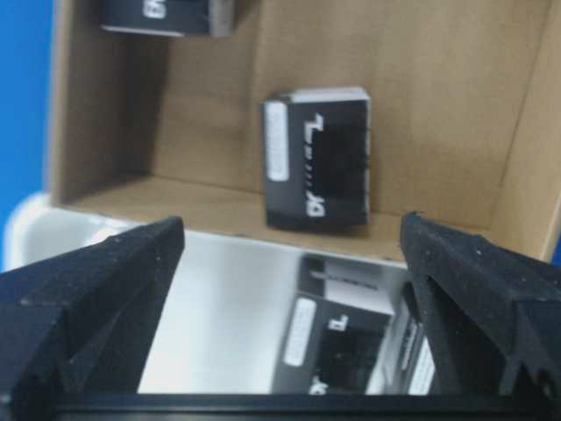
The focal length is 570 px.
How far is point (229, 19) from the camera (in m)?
0.28
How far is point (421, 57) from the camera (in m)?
0.28
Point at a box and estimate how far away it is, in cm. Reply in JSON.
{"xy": [316, 160], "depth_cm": 24.8}
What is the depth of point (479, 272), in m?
0.11
